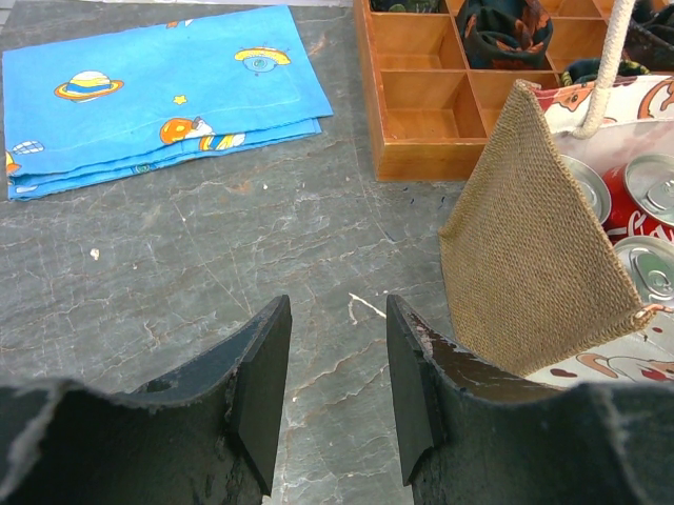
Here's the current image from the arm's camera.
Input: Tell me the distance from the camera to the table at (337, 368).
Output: Maybe 0.285 m.
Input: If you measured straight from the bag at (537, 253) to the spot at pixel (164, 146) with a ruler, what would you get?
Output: roughly 0.309 m
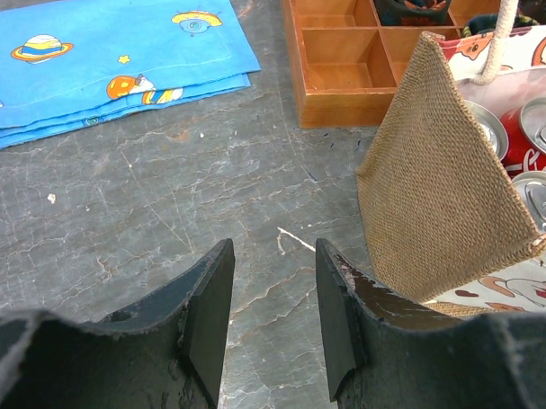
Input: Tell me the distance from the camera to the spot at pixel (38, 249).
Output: Maybe 0.287 m.
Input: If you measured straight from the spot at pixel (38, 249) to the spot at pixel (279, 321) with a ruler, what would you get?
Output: roughly 0.204 m
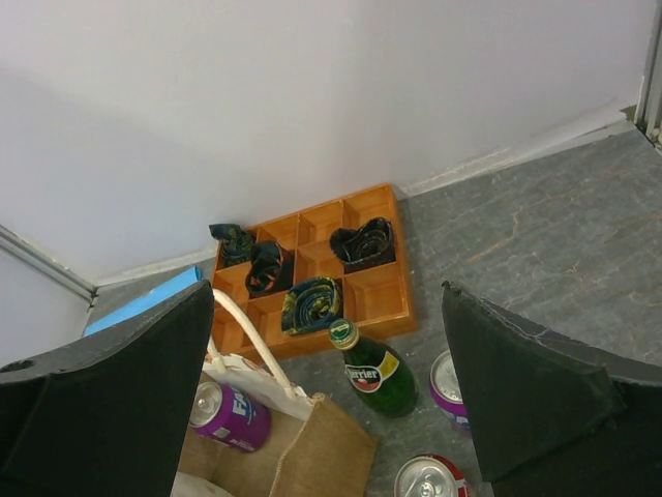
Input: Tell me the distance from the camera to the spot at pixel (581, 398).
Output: Maybe 0.069 m.
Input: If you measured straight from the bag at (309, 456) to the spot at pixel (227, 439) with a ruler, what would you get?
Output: roughly 0.156 m
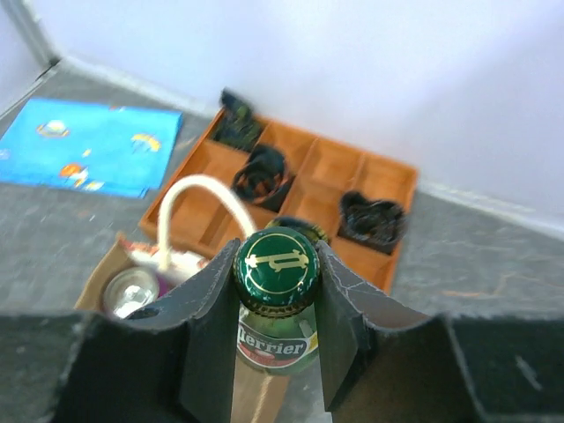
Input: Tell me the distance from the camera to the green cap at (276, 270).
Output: Maybe 0.107 m.
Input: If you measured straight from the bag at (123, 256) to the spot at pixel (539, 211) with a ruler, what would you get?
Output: roughly 0.614 m
